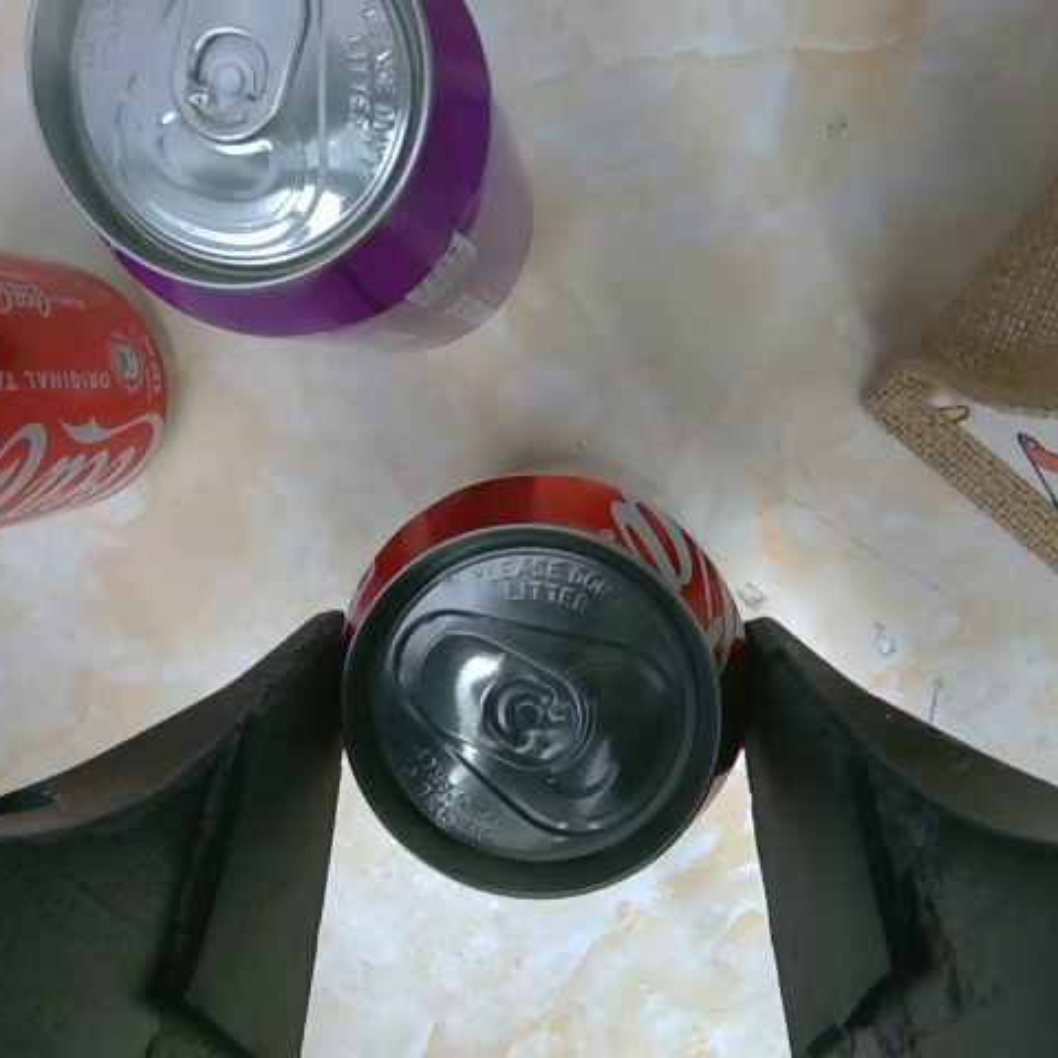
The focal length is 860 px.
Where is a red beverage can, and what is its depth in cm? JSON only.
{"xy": [545, 726], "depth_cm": 11.9}
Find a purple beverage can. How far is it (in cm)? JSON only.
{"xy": [296, 166], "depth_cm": 11.4}
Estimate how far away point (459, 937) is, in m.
0.259
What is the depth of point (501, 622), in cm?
11.8
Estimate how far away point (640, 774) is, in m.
0.120
